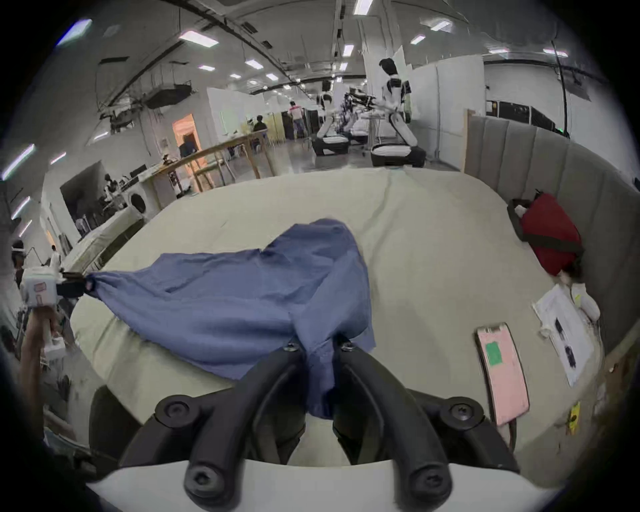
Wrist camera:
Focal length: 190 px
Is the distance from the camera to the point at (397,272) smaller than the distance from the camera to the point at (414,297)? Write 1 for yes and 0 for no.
0
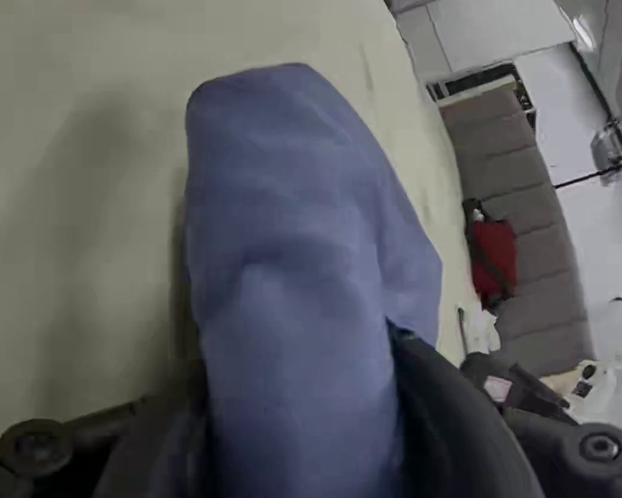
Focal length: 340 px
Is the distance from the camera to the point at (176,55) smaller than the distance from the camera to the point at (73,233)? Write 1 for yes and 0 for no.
0
